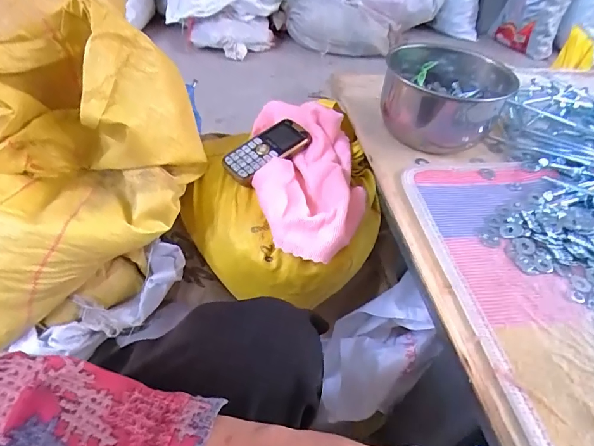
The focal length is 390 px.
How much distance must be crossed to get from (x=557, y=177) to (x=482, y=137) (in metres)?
0.11

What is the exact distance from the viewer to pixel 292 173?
53.6 cm

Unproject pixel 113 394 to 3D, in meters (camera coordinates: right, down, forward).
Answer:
(-0.135, 0.126, 0.289)

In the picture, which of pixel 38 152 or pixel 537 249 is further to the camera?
pixel 38 152

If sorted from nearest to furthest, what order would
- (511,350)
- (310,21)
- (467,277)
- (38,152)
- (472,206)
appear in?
(511,350) → (467,277) → (472,206) → (38,152) → (310,21)

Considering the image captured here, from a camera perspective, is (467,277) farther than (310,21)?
No

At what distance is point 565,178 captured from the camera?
501 mm

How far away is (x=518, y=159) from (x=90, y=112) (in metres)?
0.54

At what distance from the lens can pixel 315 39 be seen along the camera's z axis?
5.783 feet

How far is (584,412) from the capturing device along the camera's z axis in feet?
0.97

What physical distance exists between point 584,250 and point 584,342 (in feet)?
0.37

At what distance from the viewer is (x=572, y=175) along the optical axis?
500 mm

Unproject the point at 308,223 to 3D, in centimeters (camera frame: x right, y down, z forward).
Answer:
(1.4, 0.0, 48.2)

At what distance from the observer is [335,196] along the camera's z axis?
0.50m

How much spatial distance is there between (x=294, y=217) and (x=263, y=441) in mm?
275

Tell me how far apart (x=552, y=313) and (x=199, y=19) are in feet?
5.62

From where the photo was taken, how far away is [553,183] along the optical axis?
0.49 m

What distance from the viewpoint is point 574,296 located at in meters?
0.38

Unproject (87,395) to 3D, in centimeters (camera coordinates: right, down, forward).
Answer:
(-14.9, 12.3, 28.1)

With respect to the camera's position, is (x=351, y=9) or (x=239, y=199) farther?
(x=351, y=9)

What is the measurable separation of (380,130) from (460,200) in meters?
0.17

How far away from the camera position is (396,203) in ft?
1.48

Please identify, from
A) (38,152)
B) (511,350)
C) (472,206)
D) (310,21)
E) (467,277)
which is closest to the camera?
(511,350)
